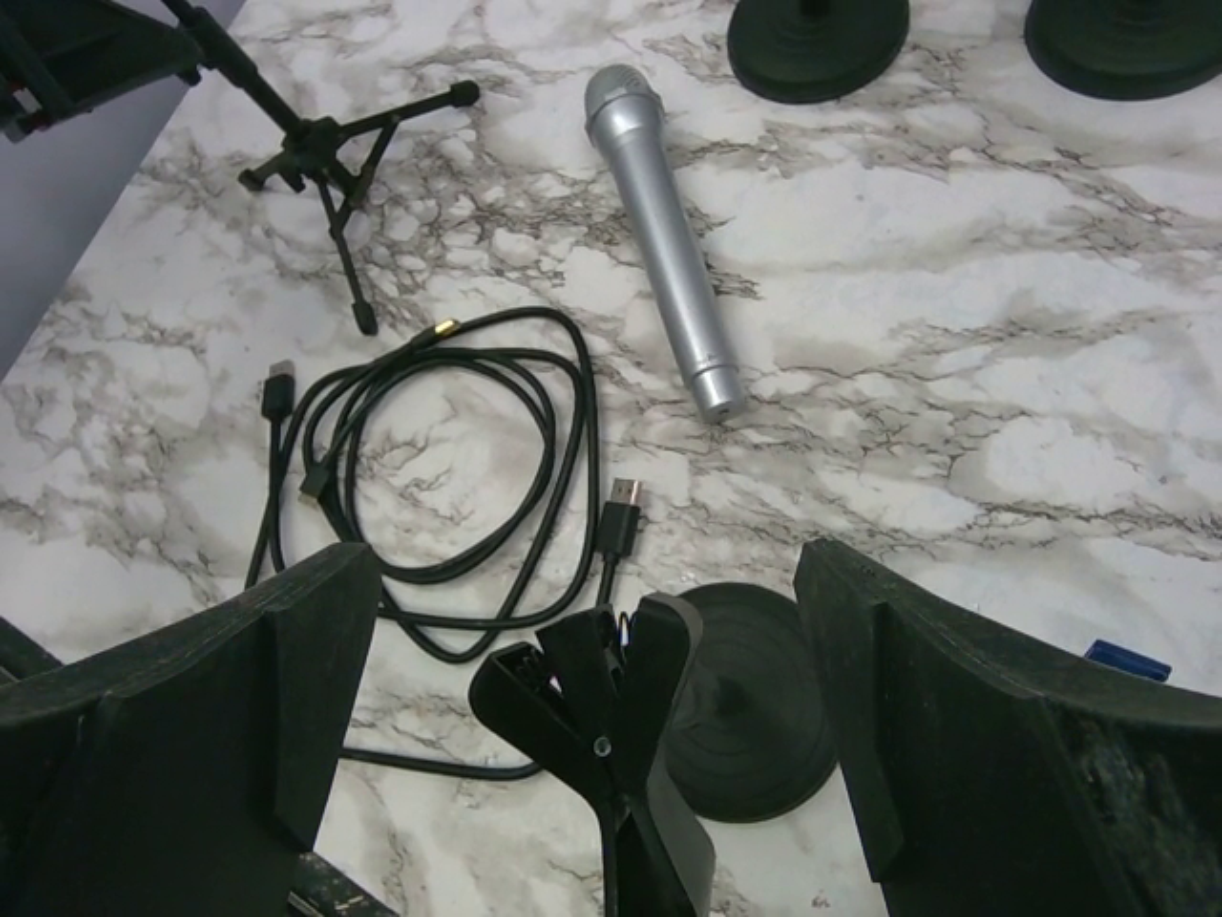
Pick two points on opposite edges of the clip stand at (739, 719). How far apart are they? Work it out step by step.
Actual size ~ 10.7 cm
Endpoints: (705, 588), (766, 819)
Size in the image = sqrt((766 - 705)**2 + (819 - 588)**2) = 239 px
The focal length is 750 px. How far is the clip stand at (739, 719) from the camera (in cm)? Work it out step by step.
Distance from the camera = focal length * actual size / size in the image = 750 * 10.7 / 239 = 33.6 cm
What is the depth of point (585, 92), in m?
0.463
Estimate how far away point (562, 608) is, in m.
0.391
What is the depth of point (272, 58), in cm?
62.2
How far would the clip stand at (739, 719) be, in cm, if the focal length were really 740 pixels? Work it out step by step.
Distance from the camera = focal length * actual size / size in the image = 740 * 10.7 / 239 = 33.1 cm
